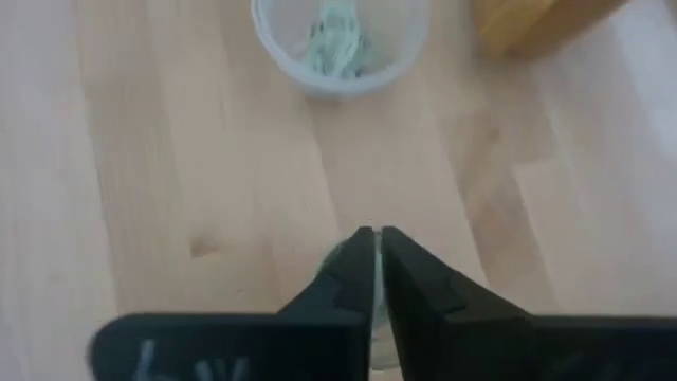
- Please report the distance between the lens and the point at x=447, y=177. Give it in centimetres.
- Somewhere near 24.7 centimetres.
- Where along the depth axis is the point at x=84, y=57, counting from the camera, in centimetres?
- Its depth is about 22.1 centimetres.
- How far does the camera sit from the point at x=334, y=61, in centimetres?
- Maybe 22.3 centimetres.
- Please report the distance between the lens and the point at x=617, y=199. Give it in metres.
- Depth: 0.269 metres.
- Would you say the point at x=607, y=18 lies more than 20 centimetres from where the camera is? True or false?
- True
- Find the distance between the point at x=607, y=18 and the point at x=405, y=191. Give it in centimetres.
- The distance is about 25.4 centimetres.
